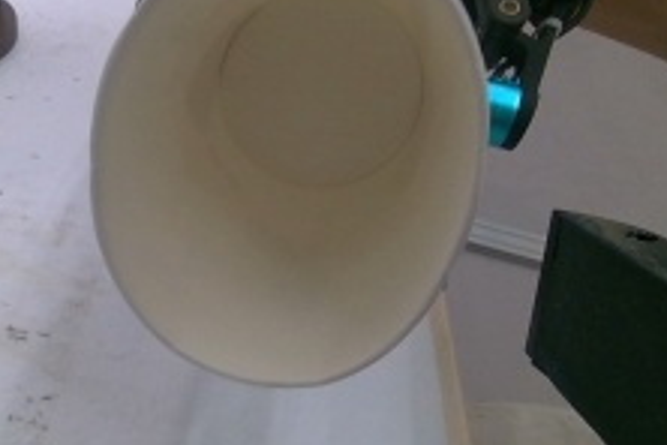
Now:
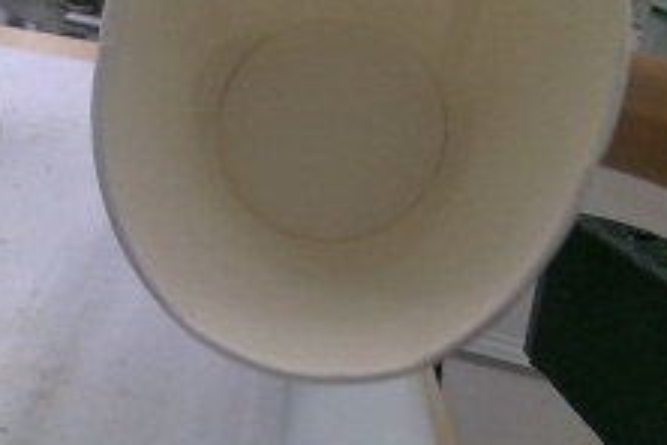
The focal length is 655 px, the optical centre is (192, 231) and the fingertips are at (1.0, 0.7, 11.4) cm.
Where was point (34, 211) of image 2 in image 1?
[64, 125]
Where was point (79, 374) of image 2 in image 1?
[111, 285]
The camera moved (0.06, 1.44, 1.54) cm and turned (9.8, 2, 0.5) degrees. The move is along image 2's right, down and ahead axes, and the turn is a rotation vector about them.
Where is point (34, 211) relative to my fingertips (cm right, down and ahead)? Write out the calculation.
Same point in image 1: (64, 125)
Lens distortion: small
With the camera's turn undone = (64, 125) rotated by (-9.8, -2, -0.5) degrees = (41, 239)
Parallax in y = 239 − 211 = 28 px
Pixels from centre = 239 − 231 = 8 px
Depth = (focal length × move down − pixels from centre × move ahead) / parallax = (655 × 1.44 − 8 × 1.54) / 28 = (943.2 − 12.32) / 28 = 930.88 / 28 = 33.2 cm
Right of the camera = (x − centre x) × depth / focal length = (34 − 192) × 33.2 / 655 = -8.0 cm
Down from the camera = (y − centre y) × depth / focal length = (211 − 231) × 33.2 / 655 = -1.0 cm
Offset = (right, down, depth) − fingertips = (-8.0, -1.0, 33.2) − (1.0, 0.7, 11.4) = (-9.0, -1.7, 21.8) cm
Would closing now pinch that exact spot? no
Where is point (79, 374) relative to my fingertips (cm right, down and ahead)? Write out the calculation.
Same point in image 1: (111, 285)
Lens distortion: small
With the camera's turn undone = (111, 285) rotated by (-9.8, -2, -0.5) degrees = (86, 402)
Parallax in y = 402 − 374 = 28 px
Pixels from centre = 402 − 231 = 171 px
Depth = (focal length × move down − pixels from centre × move ahead) / parallax = (655 × 1.44 − 171 × 1.54) / 28 = (943.2 − 263.34) / 28 = 679.86 / 28 = 24.3 cm
Right of the camera = (x − centre x) × depth / focal length = (79 − 192) × 24.3 / 655 = -4.2 cm
Down from the camera = (y − centre y) × depth / focal length = (374 − 231) × 24.3 / 655 = 5.3 cm
Offset = (right, down, depth) − fingertips = (-4.2, 5.3, 24.3) − (1.0, 0.7, 11.4) = (-5.2, 4.6, 12.9) cm
Would closing now pinch that exact spot? no
